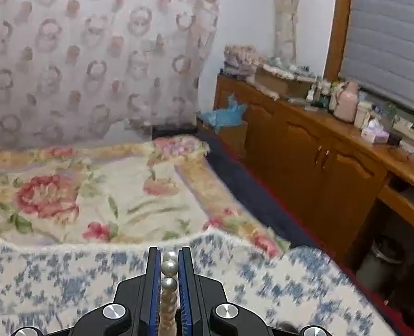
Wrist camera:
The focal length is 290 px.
**Let me know how far beyond the point at (17,321) the point at (107,119) sits along the viewing direction. No need to be exact.**
Looks like 1.7 meters.

**Along the viewing direction, how far away is the point at (164,126)? No need to be exact.**
I'd say 2.2 meters.

**How far away does the point at (4,84) sit from the point where this was shot? No need to be exact.**
1.5 meters from the camera.

**Depth to the point at (70,129), please. No need to be exact.**
About 1.9 meters from the camera.

**How far does the camera sit from the point at (358,317)? No need to be exact.**
The depth is 0.4 meters.

**How far from the camera would you say the point at (358,156) is? No need to be exact.**
Approximately 1.3 meters.

**Let me check the distance from the point at (107,119) to the point at (4,84). No need to be exact.**
My estimate is 0.8 meters.

